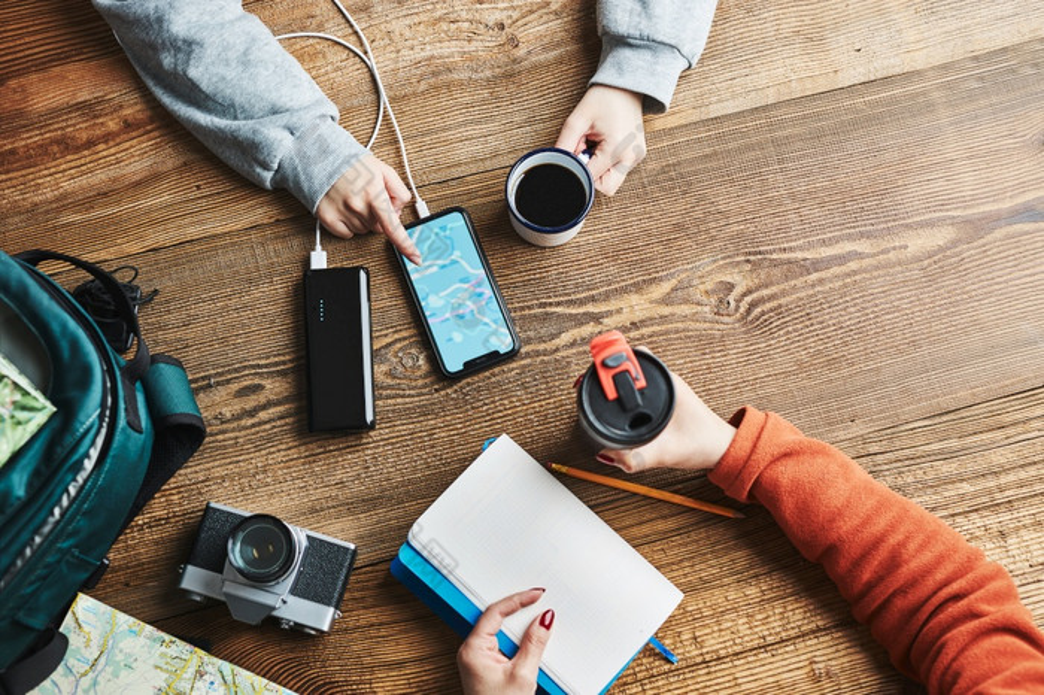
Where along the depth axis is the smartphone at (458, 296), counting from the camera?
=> 83.1 cm
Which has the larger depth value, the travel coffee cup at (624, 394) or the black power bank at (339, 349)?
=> The black power bank
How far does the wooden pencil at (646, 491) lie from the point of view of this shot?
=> 80.7 cm
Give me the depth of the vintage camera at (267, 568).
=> 73.7 cm
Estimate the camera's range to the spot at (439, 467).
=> 81.4 cm
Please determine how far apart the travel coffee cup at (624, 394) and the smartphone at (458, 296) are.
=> 22.4 cm
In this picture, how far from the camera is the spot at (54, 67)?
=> 86.5 cm
